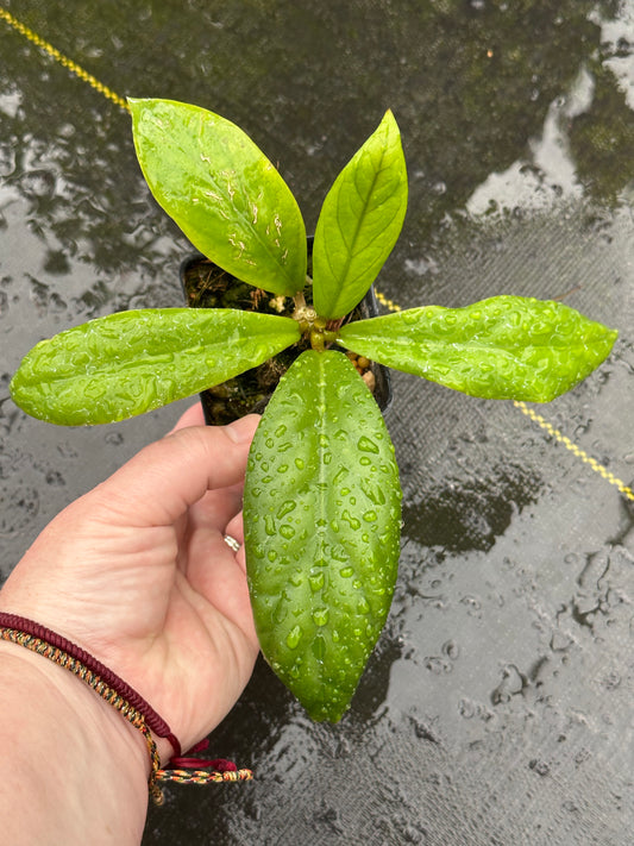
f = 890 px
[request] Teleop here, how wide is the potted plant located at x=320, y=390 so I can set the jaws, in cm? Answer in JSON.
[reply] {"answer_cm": 19.2}
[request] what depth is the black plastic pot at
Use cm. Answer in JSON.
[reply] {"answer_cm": 35.2}
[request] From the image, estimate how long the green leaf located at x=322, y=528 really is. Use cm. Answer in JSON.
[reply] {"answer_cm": 11.2}
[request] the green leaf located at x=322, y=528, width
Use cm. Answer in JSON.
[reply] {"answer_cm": 4.6}
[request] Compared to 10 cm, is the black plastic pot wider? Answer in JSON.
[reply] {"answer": false}
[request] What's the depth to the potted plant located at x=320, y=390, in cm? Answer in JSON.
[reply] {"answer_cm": 29.6}
